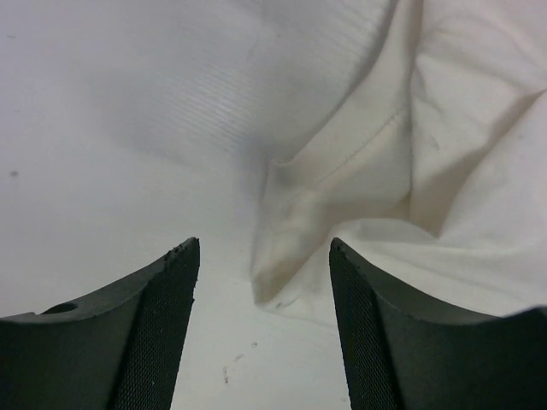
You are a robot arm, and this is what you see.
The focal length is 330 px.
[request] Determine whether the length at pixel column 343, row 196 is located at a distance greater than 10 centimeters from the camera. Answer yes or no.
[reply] Yes.
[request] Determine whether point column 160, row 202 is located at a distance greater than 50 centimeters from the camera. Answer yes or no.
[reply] No.
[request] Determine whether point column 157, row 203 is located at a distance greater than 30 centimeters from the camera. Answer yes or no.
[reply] No.
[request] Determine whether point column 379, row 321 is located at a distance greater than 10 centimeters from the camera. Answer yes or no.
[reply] No.
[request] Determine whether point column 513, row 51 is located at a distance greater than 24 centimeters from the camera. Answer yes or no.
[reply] No.
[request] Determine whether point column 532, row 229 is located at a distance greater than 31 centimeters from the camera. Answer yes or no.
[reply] No.
